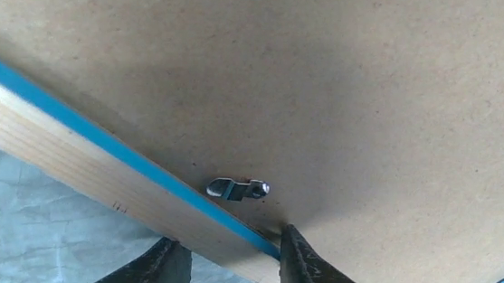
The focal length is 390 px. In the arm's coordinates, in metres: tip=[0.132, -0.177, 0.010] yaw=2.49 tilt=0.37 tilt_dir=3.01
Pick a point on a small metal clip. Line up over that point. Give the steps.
Small metal clip: at (223, 188)
Spot straight below the gripper: (237, 230)
Error right in the picture ≈ -0.004 m
Error up in the picture ≈ 0.023 m
Picture right, in the arm's axes = (cos(yaw), sin(yaw)) = (cos(2.49), sin(2.49)) = (-0.795, 0.606)
Picture up, in the arm's axes = (-sin(yaw), cos(yaw)) = (-0.606, -0.795)
Move = error right × picture right + error up × picture up = -0.004 × (-0.795, 0.606) + 0.023 × (-0.606, -0.795) = (-0.011, -0.021) m
Goal = tip + move = (0.132, -0.177) + (-0.011, -0.021) = (0.121, -0.198) m
Length of the move = √((-0.011)² + (-0.021)²) = 0.024 m
Already lined up (within 0.02 m)? 0.024 ≥ 0.02, so no
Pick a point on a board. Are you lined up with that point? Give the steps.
Board: at (415, 91)
Spot straight below the gripper: (237, 230)
Error right in the picture ≈ 0.060 m
Error up in the picture ≈ 0.051 m
Picture right, in the arm's axes = (cos(yaw), sin(yaw)) = (cos(2.49), sin(2.49)) = (-0.795, 0.606)
Picture up, in the arm's axes = (-sin(yaw), cos(yaw)) = (-0.606, -0.795)
Move = error right × picture right + error up × picture up = 0.060 × (-0.795, 0.606) + 0.051 × (-0.606, -0.795) = (-0.079, -0.004) m
Goal = tip + move = (0.132, -0.177) + (-0.079, -0.004) = (0.053, -0.181) m
Length of the move = √((-0.079)² + (-0.004)²) = 0.079 m
Lined up (within 0.02 m)? 0.079 ≥ 0.02, so no
